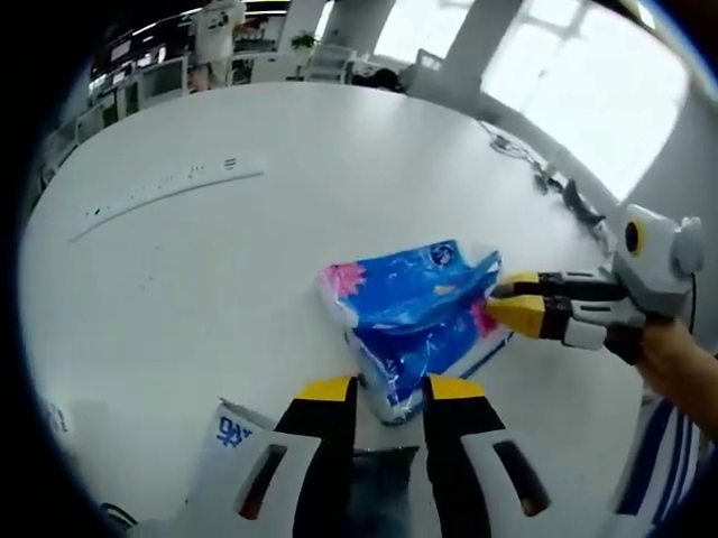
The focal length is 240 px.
Of the surface at (318, 458) and the surface at (416, 274), the one farther from the camera is the surface at (416, 274).
Looking through the camera, the surface at (369, 295) is about six inches away.
A straight line from the surface at (440, 353) to the surface at (360, 262) would be three inches long.
The z-distance from the camera to the surface at (282, 398) is four inches.
Measured from the camera, the farther of the surface at (360, 262) and the surface at (440, 353) is the surface at (360, 262).
